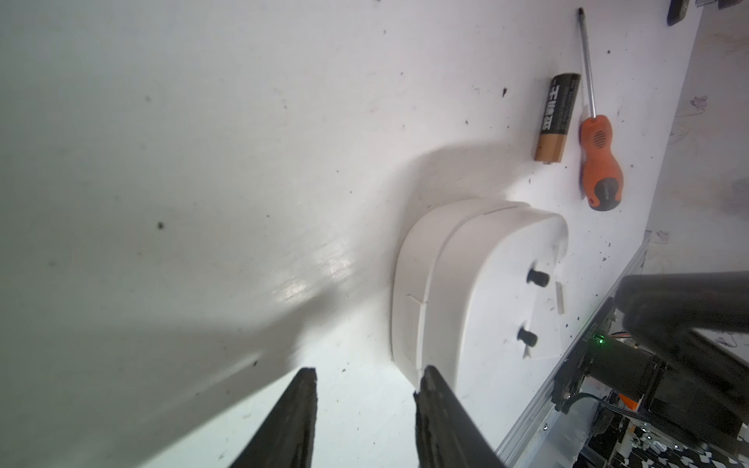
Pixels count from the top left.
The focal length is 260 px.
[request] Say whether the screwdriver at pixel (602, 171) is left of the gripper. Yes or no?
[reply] No.
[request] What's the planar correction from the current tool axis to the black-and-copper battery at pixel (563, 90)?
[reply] Right by 11.4 centimeters, up by 8.8 centimeters.
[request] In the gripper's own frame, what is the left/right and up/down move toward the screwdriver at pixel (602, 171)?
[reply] Right by 18.8 centimeters, up by 3.3 centimeters.
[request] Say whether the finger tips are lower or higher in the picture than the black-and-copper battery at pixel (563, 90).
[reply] Lower.
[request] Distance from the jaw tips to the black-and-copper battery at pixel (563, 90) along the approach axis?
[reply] 11.2 centimeters.
